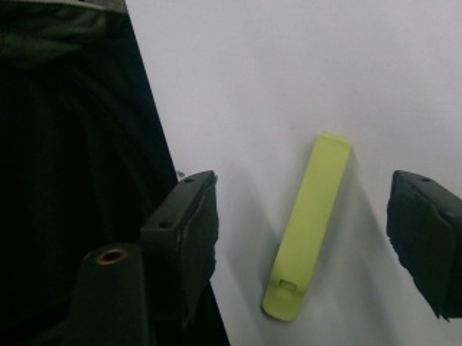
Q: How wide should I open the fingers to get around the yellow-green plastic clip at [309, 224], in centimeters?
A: about 1.4 centimeters
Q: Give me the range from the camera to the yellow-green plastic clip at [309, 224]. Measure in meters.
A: about 0.111 meters
